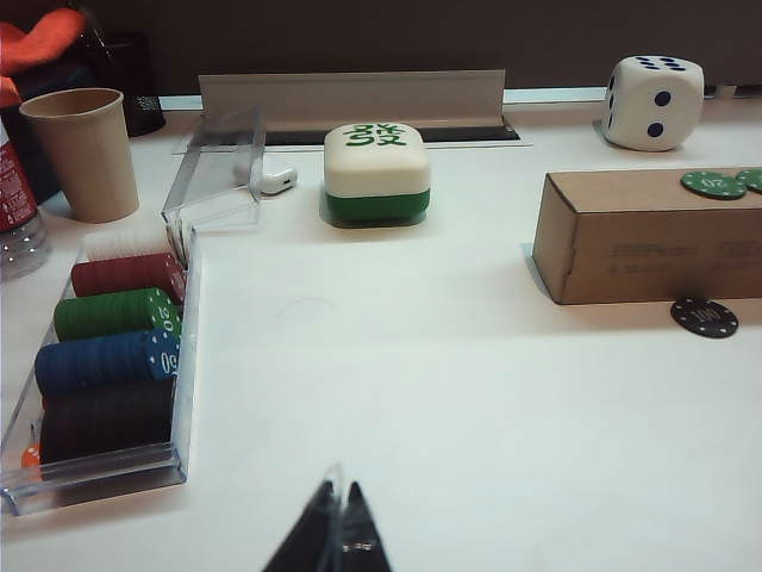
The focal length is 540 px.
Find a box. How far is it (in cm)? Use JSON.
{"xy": [649, 237], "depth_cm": 33.2}
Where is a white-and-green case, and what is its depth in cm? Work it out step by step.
Pixel: (376, 174)
Edges: (324, 175), (430, 175)
Size in the image = 430 - 324 = 106 px
Physical size ~ 8.3 cm
Depth = focal length * physical size / size in the image = 540 * 8.3 / 106 = 42.3 cm
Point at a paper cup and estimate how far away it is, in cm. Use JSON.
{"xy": [80, 154], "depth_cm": 41.7}
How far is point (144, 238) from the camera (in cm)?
35.2
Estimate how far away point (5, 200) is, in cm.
35.7
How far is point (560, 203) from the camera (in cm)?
34.5
